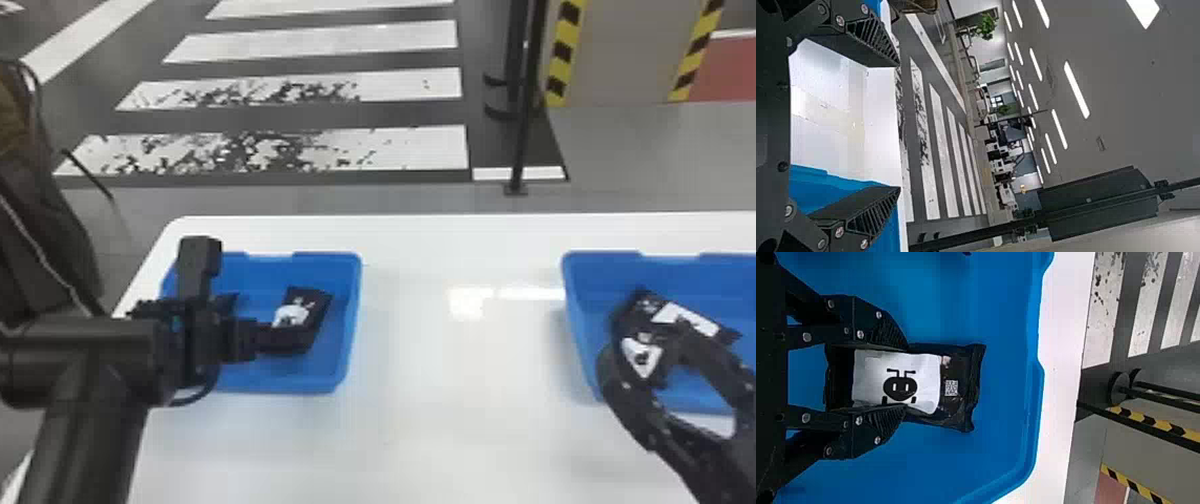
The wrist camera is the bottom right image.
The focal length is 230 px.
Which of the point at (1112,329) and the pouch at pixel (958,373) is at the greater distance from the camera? point at (1112,329)
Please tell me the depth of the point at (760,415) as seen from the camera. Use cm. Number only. 8.5
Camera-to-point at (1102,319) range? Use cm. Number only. 171.5
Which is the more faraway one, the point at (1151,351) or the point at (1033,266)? point at (1151,351)
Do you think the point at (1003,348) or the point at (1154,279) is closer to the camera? point at (1003,348)
